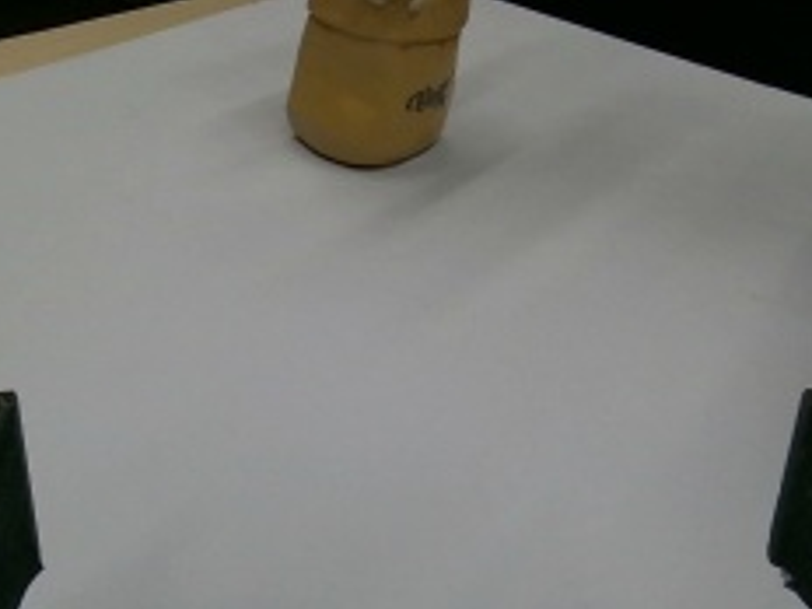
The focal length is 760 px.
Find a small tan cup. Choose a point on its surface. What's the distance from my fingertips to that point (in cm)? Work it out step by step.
Where the fingertips would meet: at (415, 467), depth: about 11.4 cm
Small tan cup: at (379, 50), depth: about 33.3 cm
Forward = object depth - fingertip depth = 33.3 - 11.4 = 21.9 cm
Right of the fingertips: about 0.3 cm
Down from the fingertips: about -16.9 cm
Straight-line distance = sqrt(forward^2 + right^2 + down^2) = sqrt(21.9^2 + 0.3^2 + (-16.9)^2) = 27.7 cm
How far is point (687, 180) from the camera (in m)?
0.40
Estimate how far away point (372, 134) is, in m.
0.35
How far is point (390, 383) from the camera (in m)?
0.26
